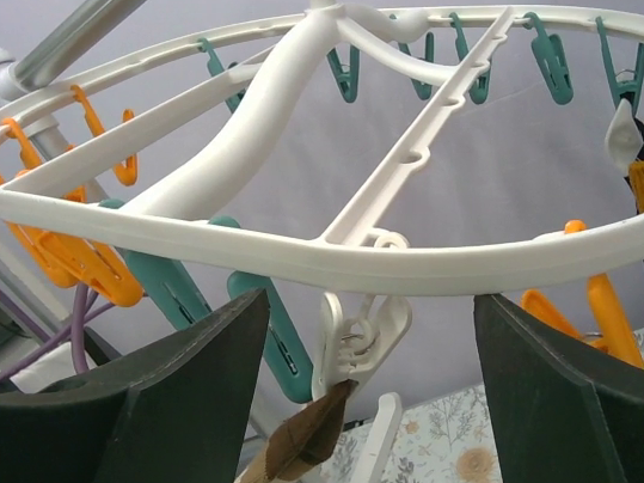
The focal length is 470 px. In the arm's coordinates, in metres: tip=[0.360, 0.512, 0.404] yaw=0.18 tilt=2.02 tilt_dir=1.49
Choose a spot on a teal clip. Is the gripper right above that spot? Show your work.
Teal clip: at (287, 359)
Where the gripper would land: (370, 298)
Gap right in the picture: about -0.044 m
Gap up in the picture: about 0.016 m (measured in the arm's xy plane; from this camera angle, the point appears below the landing spot)
Picture right, in the arm's axes = (cos(yaw), sin(yaw)) = (cos(0.18), sin(0.18)) = (0.984, 0.179)
Picture up, in the arm's axes = (-sin(yaw), cos(yaw)) = (-0.179, 0.984)
Move = gap right * picture right + gap up * picture up = -0.044 * (0.984, 0.179) + 0.016 * (-0.179, 0.984) = (-0.046, 0.008) m
New position = tip + move = (0.360, 0.512) + (-0.046, 0.008) = (0.314, 0.520) m
Distance to move = sqrt((-0.046)^2 + 0.008^2) = 0.047 m
Lined up (within 0.02 m)? 0.047 >= 0.02, so no
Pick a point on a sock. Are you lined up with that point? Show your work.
Sock: at (304, 442)
Where the gripper would land: (370, 298)
Gap right in the picture: about -0.046 m
Gap up in the picture: about -0.006 m
Picture right, in the arm's axes = (cos(yaw), sin(yaw)) = (cos(0.18), sin(0.18)) = (0.984, 0.179)
Picture up, in the arm's axes = (-sin(yaw), cos(yaw)) = (-0.179, 0.984)
Move = gap right * picture right + gap up * picture up = -0.046 * (0.984, 0.179) + (-0.006) * (-0.179, 0.984) = (-0.044, -0.014) m
New position = tip + move = (0.360, 0.512) + (-0.044, -0.014) = (0.316, 0.498) m
Distance to move = sqrt((-0.044)^2 + (-0.014)^2) = 0.046 m
Lined up (within 0.02 m)? 0.046 >= 0.02, so no
